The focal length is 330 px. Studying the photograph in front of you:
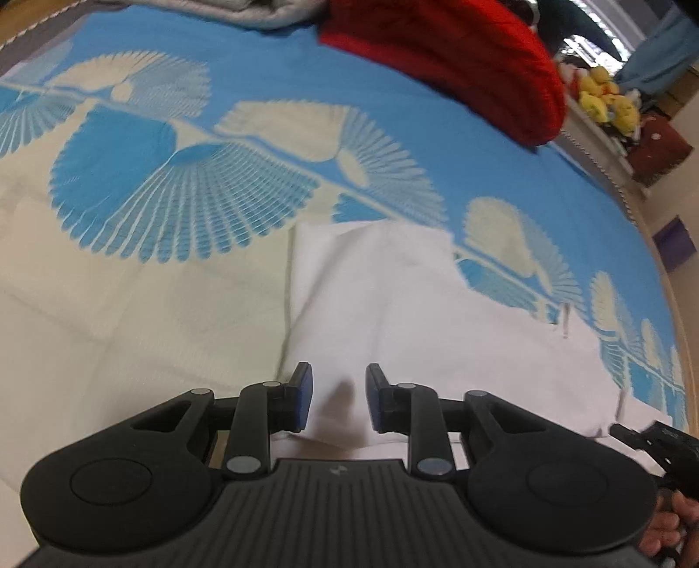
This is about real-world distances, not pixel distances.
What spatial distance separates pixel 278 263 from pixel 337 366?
3.61 inches

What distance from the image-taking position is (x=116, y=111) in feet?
0.823

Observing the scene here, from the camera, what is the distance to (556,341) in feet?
1.128

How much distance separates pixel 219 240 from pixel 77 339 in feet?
0.437

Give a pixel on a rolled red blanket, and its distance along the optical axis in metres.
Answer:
(459,57), 0.478 metres

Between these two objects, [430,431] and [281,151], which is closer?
[430,431]

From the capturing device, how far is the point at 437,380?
25.3cm

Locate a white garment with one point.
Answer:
(419, 306)

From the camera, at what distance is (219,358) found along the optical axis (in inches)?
7.93

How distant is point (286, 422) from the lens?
0.326 feet

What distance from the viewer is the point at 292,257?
0.257 meters

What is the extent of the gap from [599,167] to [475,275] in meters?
1.283

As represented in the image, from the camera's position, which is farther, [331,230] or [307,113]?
[307,113]

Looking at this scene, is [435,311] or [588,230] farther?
[588,230]

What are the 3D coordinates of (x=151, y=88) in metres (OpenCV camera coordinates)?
(-0.228, -0.246, 0.283)

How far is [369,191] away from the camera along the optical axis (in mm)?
327

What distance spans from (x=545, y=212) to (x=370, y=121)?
36.1 cm

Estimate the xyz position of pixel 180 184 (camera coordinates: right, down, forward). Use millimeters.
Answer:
(-139, -94, 245)

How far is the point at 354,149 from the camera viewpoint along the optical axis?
35.1 centimetres

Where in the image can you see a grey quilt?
[271,11]
